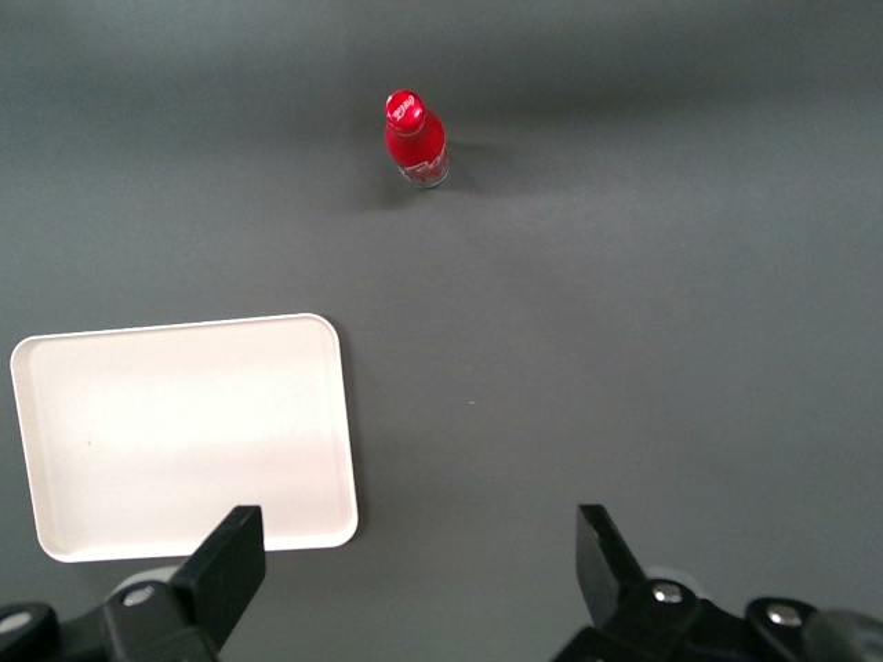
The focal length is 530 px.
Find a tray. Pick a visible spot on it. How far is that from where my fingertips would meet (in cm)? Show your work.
Where the fingertips would meet: at (414, 514), depth ≈ 15.5 cm
Tray: at (157, 428), depth ≈ 59.8 cm
Forward = object depth - fingertip depth = 59.8 - 15.5 = 44.3 cm
Right of the fingertips ≈ -31.8 cm
Down from the fingertips ≈ 5.6 cm
Distance = √(forward² + right² + down²) = √(44.3² + (-31.8)² + 5.6²) = 54.8 cm
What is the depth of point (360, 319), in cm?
58.3
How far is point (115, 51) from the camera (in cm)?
56.5
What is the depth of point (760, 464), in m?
0.58
